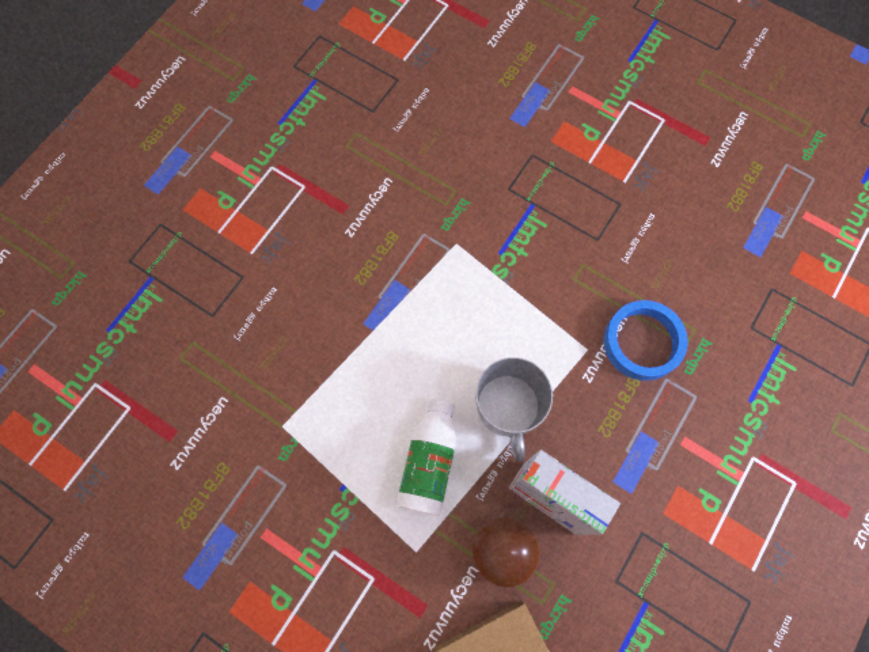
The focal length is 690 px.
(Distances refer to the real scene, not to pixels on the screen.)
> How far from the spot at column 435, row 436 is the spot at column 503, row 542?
13.6 centimetres
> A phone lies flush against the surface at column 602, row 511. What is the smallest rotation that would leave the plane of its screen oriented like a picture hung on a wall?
90 deg
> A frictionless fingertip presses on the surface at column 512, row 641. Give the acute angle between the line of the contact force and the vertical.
0 deg
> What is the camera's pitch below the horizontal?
73 deg
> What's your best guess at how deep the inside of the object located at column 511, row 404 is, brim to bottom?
6.5 centimetres
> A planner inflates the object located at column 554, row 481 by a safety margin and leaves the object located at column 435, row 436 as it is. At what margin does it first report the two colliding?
7.1 centimetres
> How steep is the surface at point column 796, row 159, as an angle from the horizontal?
0 deg
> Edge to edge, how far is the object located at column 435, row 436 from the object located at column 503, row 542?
4.5 centimetres
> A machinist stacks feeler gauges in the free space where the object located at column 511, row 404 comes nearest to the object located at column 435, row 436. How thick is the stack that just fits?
2.5 centimetres
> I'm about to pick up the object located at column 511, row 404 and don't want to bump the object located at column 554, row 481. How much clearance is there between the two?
0.5 centimetres
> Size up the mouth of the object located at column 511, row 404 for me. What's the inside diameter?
8.3 centimetres
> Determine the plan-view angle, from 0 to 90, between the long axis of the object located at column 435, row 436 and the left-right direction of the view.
77 deg
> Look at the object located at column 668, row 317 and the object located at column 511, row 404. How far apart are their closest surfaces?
10.2 centimetres
